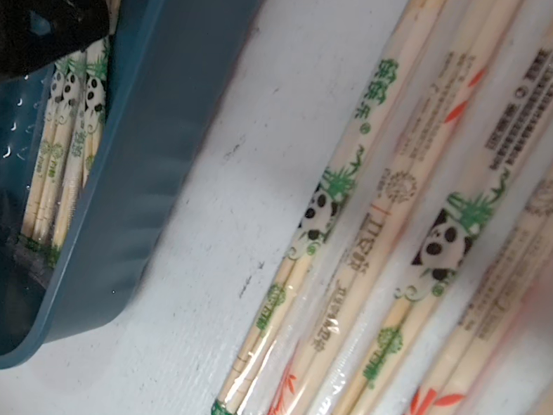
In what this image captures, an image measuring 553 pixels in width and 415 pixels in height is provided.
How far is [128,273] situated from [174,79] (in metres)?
0.083

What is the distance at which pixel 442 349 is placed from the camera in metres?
0.161

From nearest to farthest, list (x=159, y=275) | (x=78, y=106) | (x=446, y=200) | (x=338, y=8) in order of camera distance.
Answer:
(x=446, y=200) → (x=338, y=8) → (x=159, y=275) → (x=78, y=106)

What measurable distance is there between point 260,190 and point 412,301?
0.069 metres

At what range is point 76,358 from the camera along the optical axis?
244 millimetres

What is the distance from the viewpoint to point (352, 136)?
0.180 m

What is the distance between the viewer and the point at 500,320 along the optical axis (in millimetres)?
156

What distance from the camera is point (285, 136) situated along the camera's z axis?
0.197m

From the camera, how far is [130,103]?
153 millimetres

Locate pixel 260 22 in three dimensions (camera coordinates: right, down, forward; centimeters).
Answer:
(-0.9, -7.0, 20.5)

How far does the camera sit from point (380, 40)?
182 mm

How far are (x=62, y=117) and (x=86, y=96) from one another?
2.1 centimetres

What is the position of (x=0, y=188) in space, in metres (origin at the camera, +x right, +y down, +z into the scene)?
(-0.180, -0.013, 0.279)

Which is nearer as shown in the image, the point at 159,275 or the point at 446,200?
the point at 446,200

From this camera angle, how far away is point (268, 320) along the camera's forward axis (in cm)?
18.8

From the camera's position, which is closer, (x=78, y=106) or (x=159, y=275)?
(x=159, y=275)

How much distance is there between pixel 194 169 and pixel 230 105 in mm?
30

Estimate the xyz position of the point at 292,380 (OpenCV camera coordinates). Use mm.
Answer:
(5, 61, 180)

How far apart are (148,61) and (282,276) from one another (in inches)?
3.49

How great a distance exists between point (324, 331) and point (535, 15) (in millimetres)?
108

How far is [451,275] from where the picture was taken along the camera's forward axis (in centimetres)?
16.3

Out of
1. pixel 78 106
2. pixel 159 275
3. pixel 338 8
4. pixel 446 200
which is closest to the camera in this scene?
pixel 446 200

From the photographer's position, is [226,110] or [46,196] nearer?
[226,110]
